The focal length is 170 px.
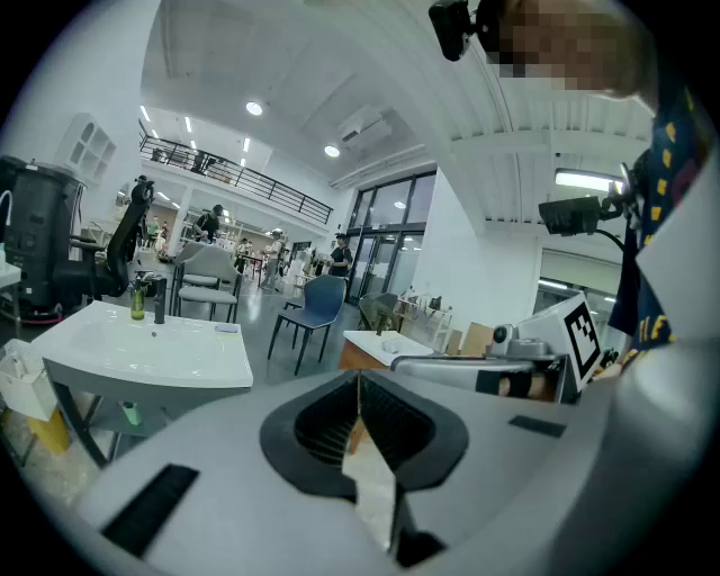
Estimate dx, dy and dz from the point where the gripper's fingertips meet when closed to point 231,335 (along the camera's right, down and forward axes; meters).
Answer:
(-0.524, 0.147, 0.468)

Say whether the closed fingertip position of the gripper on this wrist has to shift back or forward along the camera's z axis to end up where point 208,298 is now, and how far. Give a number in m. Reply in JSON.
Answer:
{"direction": "forward", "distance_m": 0.837}

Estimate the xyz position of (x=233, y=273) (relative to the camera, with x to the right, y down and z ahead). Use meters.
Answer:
(-1.093, -0.107, 1.283)

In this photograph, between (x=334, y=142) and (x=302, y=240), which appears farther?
(x=302, y=240)

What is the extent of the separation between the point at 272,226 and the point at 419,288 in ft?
18.836

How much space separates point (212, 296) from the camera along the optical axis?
1012mm

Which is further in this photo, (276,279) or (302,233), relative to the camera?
(302,233)

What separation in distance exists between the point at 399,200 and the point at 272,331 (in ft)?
15.860

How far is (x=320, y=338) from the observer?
2109mm

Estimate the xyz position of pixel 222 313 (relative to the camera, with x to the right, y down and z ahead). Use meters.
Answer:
(-1.701, 0.338, 1.767)

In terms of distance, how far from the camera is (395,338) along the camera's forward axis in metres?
1.333

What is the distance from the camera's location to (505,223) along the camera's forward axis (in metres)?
2.440

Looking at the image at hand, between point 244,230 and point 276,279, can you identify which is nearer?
point 276,279

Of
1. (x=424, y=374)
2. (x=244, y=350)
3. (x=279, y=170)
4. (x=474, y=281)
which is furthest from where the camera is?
(x=279, y=170)

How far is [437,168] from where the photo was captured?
12.730 ft

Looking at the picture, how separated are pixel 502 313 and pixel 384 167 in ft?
17.239

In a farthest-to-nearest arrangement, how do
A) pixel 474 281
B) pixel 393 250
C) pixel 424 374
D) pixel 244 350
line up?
1. pixel 393 250
2. pixel 474 281
3. pixel 244 350
4. pixel 424 374

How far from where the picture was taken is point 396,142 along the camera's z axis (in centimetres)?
425.2

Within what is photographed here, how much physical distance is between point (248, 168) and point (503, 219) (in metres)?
7.164

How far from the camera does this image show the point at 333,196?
662.6cm

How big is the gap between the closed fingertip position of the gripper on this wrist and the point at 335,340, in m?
2.219

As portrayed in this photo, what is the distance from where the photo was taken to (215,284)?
144.4 cm

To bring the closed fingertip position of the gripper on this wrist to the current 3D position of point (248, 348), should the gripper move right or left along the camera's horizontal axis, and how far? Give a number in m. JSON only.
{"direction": "left", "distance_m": 1.000}

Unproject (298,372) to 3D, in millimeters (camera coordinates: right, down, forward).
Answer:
(-486, 701, 1241)

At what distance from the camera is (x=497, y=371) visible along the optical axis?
7.8 cm

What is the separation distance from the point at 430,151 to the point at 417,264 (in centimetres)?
243.5

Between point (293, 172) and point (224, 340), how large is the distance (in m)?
6.841
